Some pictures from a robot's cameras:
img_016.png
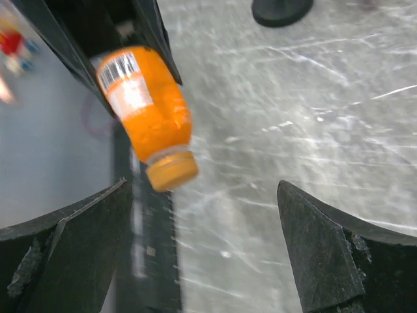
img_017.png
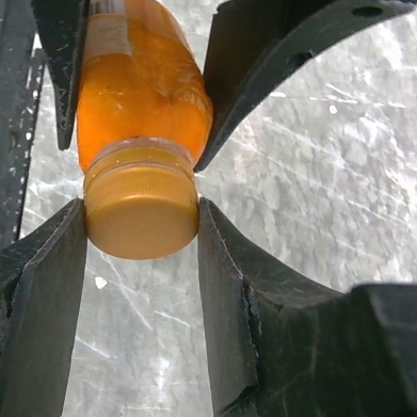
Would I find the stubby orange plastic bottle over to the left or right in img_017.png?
Left

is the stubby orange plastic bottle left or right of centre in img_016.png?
Left

